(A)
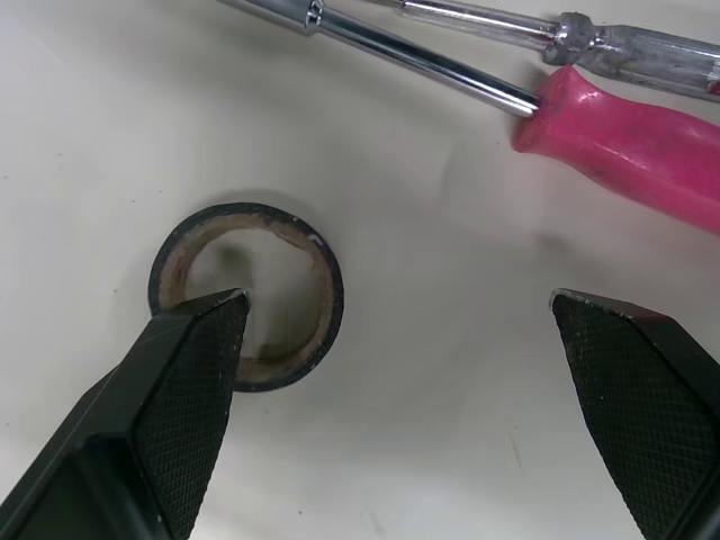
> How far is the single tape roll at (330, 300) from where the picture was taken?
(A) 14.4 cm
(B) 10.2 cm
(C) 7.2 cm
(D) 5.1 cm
B
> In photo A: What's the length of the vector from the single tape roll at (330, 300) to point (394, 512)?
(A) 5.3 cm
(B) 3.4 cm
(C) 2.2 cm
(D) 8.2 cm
A
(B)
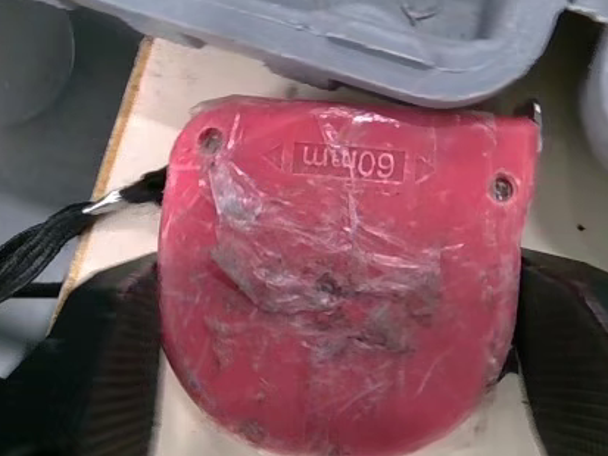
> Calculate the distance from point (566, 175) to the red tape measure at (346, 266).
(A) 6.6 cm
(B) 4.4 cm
B
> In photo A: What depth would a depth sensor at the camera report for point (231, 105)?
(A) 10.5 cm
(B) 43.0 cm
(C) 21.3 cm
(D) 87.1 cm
A
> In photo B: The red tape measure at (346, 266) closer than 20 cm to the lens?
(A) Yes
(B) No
A
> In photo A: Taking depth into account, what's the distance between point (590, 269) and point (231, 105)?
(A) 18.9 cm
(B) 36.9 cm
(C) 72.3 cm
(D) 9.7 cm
D
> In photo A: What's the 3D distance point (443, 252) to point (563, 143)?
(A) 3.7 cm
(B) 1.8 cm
A
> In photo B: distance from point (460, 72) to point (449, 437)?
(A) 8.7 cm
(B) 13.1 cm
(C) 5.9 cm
C
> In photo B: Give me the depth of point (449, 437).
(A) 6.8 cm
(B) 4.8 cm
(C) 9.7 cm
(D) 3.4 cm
C
